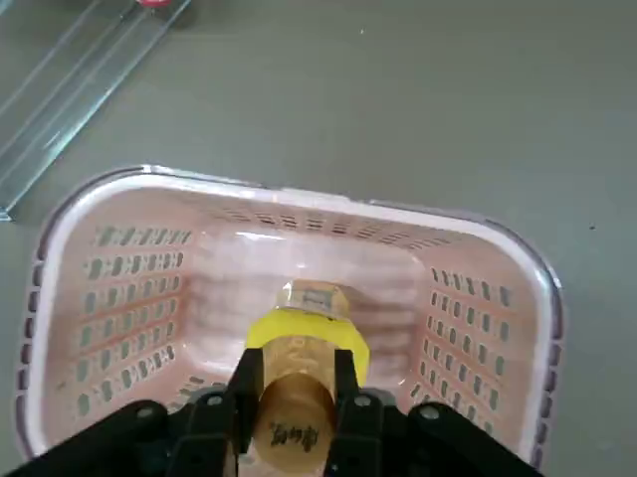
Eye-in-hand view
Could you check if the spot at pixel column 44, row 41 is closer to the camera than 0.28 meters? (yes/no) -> no
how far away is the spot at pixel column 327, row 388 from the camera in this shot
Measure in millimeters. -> around 144 millimeters
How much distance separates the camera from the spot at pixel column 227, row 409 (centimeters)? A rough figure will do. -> around 10 centimeters
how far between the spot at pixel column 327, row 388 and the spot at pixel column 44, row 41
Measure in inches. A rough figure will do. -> around 17 inches
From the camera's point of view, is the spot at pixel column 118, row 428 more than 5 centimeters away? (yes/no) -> yes
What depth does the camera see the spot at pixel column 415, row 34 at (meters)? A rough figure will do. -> around 0.38 meters
